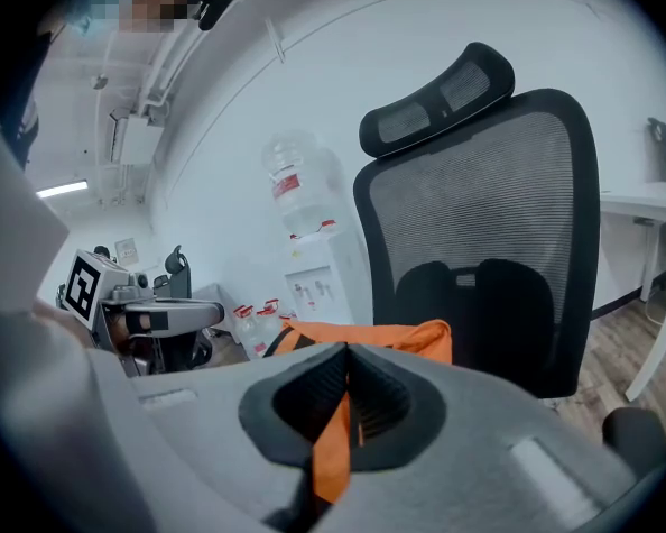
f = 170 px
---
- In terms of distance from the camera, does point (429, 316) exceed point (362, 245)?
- No
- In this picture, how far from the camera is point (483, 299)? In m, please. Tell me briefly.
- Point (483, 299) lies at roughly 0.235 m from the camera.
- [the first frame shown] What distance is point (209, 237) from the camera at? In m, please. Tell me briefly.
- Point (209, 237) appears at a camera distance of 1.546 m.
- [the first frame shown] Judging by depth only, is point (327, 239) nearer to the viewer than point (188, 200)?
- Yes
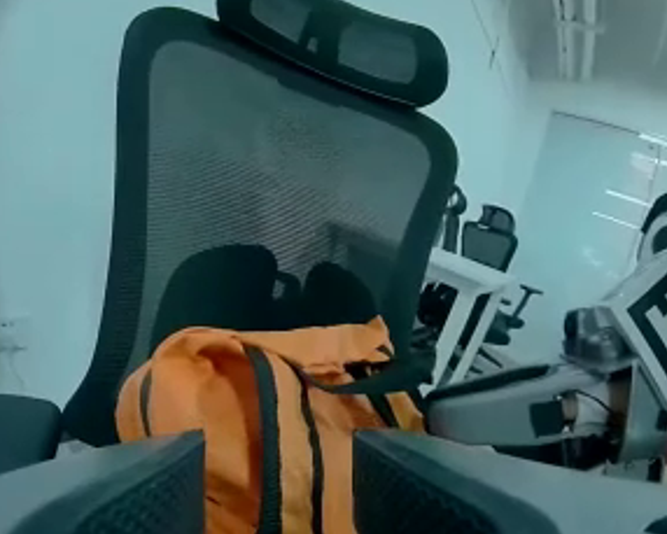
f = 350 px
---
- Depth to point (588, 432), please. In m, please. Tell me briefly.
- The distance between the lens and point (588, 432) is 0.184 m.
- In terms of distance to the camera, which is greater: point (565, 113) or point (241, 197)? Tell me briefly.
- In this photo, of point (565, 113) and point (241, 197), the more distant one is point (565, 113).
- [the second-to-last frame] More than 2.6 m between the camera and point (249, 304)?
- No
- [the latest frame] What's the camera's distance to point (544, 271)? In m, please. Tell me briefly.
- The distance between the lens and point (544, 271) is 3.201 m.
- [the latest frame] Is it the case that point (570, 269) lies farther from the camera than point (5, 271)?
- Yes
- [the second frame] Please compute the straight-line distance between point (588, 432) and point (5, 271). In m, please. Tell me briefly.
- The Euclidean distance from point (588, 432) to point (5, 271) measures 0.875 m.
